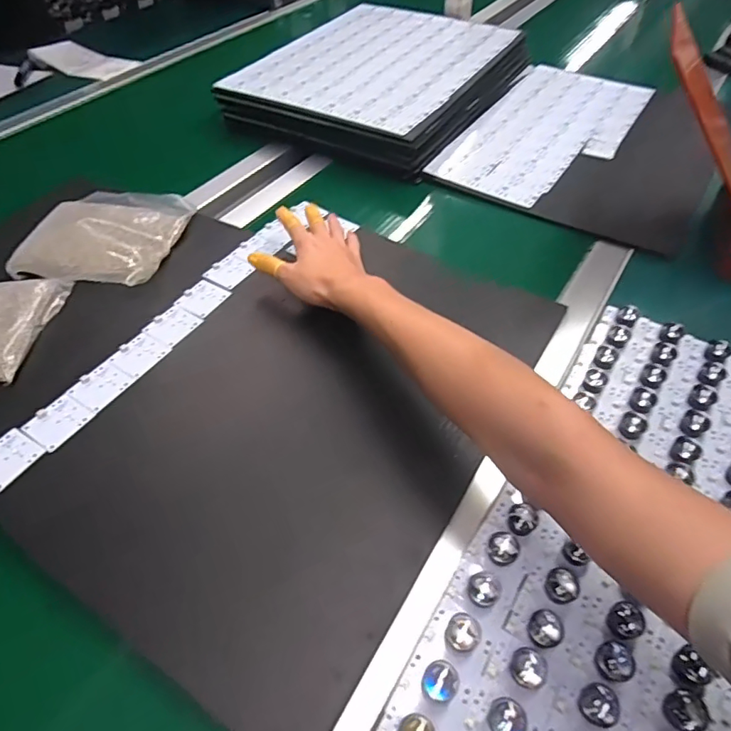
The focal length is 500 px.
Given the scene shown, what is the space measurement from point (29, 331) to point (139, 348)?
0.12 metres

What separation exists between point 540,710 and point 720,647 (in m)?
0.14

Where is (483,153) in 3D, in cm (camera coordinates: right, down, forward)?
(18.1, -32.6, 76.7)

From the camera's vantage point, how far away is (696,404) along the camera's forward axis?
459 mm

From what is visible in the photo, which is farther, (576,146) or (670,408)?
(576,146)

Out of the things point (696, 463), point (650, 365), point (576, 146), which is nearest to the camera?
point (696, 463)

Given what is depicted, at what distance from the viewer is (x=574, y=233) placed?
63.3cm

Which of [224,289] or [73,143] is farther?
[73,143]

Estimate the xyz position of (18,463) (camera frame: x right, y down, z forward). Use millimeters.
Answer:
(-297, 84, 428)

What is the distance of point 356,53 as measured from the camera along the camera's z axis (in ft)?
2.91

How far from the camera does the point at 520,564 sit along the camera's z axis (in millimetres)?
377

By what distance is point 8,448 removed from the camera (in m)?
0.44

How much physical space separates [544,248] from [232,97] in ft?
1.80

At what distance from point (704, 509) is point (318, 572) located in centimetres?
32.1

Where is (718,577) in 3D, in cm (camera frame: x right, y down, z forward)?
(16.8, 10.1, 23.8)

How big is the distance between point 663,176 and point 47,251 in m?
0.82

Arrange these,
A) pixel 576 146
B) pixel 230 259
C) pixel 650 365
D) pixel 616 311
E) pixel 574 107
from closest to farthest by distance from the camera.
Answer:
pixel 650 365
pixel 616 311
pixel 230 259
pixel 576 146
pixel 574 107

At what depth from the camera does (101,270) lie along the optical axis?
58.0 centimetres

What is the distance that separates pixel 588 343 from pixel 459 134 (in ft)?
1.52

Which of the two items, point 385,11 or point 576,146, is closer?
point 576,146

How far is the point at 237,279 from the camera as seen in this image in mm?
579

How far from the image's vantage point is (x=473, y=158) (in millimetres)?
756

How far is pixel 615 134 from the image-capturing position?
79.9 cm
